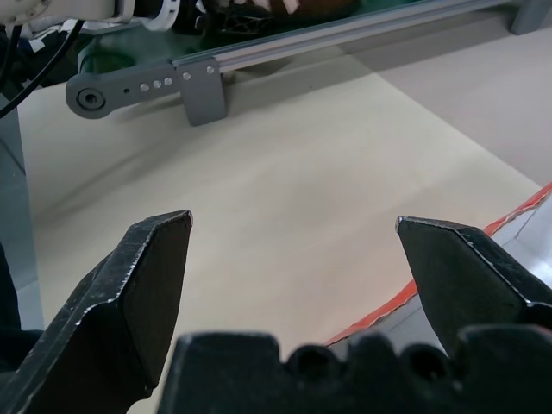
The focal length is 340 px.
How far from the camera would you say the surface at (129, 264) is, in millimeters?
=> 65 mm
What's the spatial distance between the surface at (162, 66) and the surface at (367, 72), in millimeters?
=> 228 mm
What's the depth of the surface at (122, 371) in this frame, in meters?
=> 0.063 m
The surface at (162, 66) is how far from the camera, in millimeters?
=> 292 mm
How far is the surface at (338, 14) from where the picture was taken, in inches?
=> 13.3 in
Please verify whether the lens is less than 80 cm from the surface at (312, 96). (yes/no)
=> Yes
